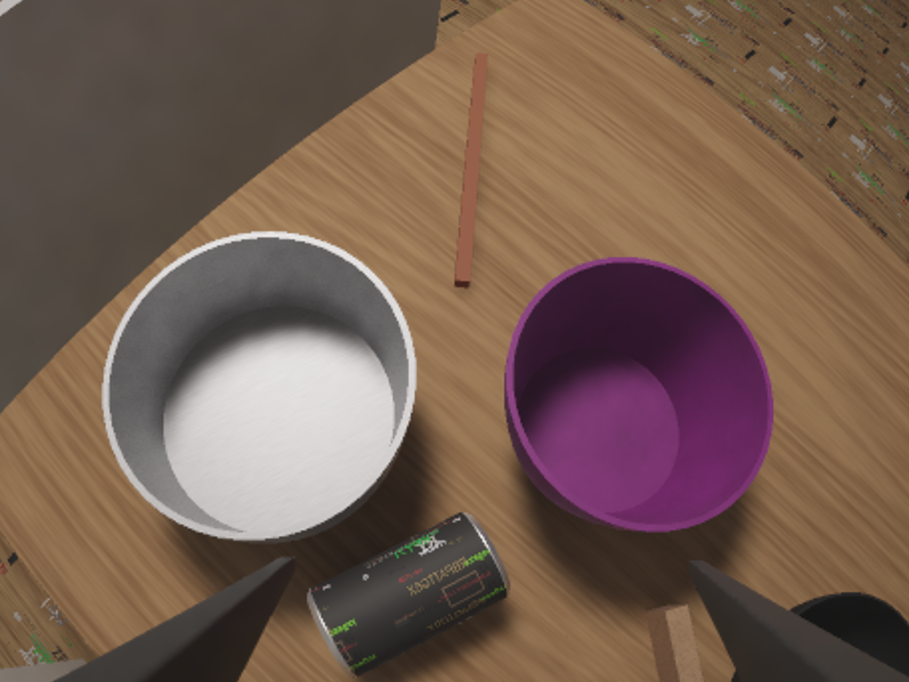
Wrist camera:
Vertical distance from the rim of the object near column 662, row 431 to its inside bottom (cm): 10.4
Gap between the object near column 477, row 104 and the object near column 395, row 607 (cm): 18.7
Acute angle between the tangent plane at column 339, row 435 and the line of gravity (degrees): 90
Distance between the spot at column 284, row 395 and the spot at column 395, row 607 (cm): 18.6
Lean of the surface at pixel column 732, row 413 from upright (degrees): 12
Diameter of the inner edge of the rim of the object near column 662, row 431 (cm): 17.8
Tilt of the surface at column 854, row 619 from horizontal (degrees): 67
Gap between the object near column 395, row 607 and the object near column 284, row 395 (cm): 3.0
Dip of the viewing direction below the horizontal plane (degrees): 67
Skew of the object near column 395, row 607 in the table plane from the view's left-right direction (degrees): 28
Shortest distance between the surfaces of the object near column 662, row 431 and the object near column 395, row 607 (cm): 4.5
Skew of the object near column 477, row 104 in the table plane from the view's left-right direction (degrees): 86
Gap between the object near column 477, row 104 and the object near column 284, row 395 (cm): 8.0
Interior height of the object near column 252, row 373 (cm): 9.2
